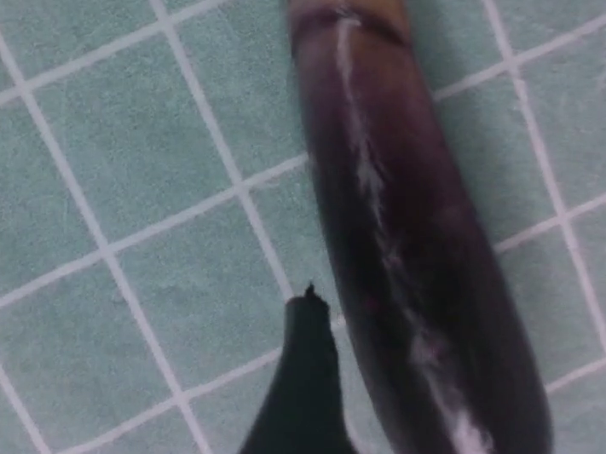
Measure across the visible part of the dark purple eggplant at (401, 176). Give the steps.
Physical span ≈ 3.2 cm
Endpoints: (318, 207), (453, 158)
Apparent span = √((453 - 318)² + (207 - 158)²) = 144 px
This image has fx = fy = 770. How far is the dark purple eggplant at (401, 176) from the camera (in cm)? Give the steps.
Distance from the camera = focal length × physical span / apparent span = 770 × 3.2 / 144 = 17.1 cm
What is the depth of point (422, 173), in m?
0.167
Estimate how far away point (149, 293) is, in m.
0.207
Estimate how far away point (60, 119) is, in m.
0.195
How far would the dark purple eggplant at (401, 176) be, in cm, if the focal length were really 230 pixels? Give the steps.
Distance from the camera = focal length × physical span / apparent span = 230 × 3.2 / 144 = 5.1 cm
